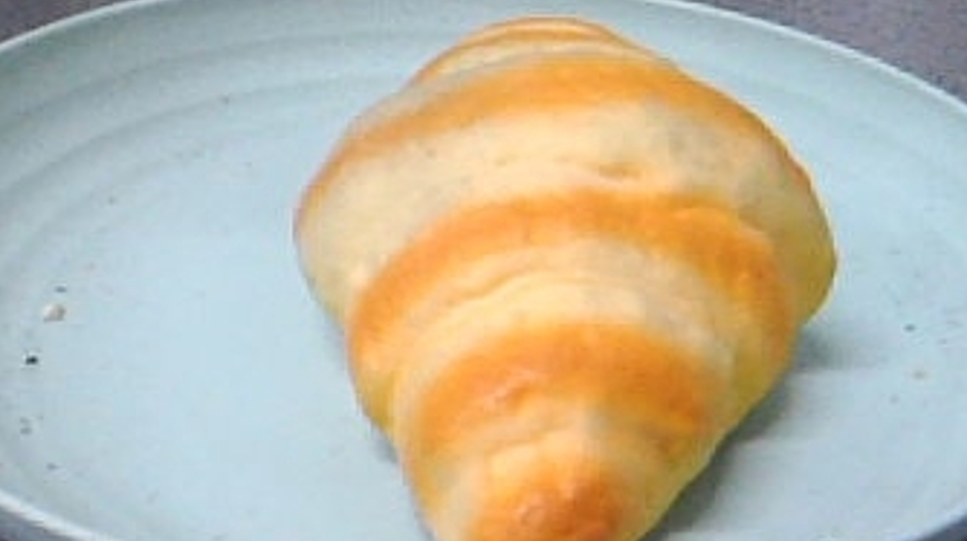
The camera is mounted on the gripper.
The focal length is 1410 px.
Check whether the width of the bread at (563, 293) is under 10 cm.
Yes
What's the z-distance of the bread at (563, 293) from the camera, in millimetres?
192 mm
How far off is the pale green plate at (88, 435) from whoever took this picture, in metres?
0.214 m
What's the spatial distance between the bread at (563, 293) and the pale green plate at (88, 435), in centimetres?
7.8 cm
